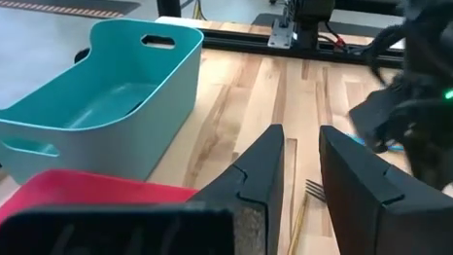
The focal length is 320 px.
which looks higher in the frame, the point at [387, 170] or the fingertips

The fingertips.

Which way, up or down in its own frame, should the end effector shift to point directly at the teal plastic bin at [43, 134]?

Down.

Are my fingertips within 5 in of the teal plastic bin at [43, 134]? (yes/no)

No.

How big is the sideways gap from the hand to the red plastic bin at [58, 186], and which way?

8.7 in left.

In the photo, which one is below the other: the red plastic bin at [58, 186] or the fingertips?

The red plastic bin at [58, 186].

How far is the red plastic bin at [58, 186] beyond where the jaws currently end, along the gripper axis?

Approx. 6.1 in.

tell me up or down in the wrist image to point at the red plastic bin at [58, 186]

Down.

